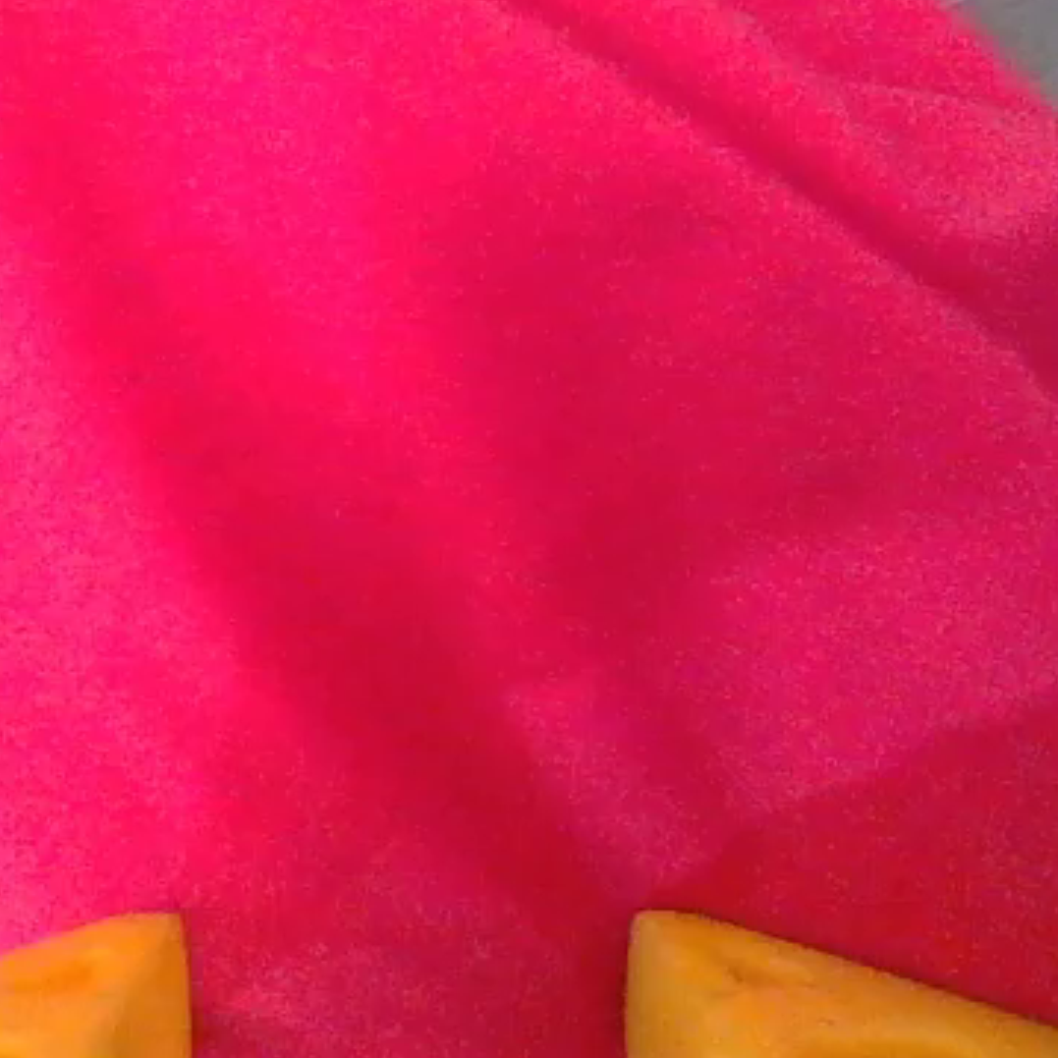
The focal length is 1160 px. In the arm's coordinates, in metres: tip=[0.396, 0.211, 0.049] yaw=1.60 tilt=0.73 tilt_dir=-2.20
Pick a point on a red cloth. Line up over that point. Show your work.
Red cloth: at (408, 408)
Where the gripper would land: (449, 942)
Offset right in the image ≈ -0.006 m
Offset up in the image ≈ 0.046 m
Image right, in the arm's axes = (cos(yaw), sin(yaw)) = (cos(1.60), sin(1.60)) = (-0.029, 1.000)
Image up, in the arm's axes = (-sin(yaw), cos(yaw)) = (-1.000, -0.029)
Move = offset right × image right + offset up × image up = -0.006 × (-0.029, 1.000) + 0.046 × (-1.000, -0.029) = (-0.046, -0.007) m
New position = tip + move = (0.396, 0.211) + (-0.046, -0.007) = (0.350, 0.204) m
Distance to move = √((-0.046)² + (-0.007)²) = 0.047 m
Already lined up (within 0.02 m)? 0.047 ≥ 0.02, so no
